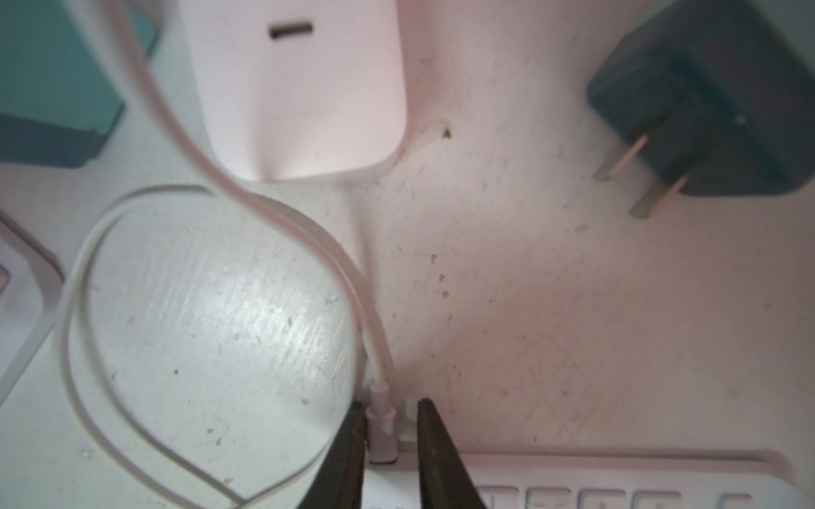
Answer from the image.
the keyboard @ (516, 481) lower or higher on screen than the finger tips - lower
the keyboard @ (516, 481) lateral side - right
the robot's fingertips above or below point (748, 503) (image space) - above
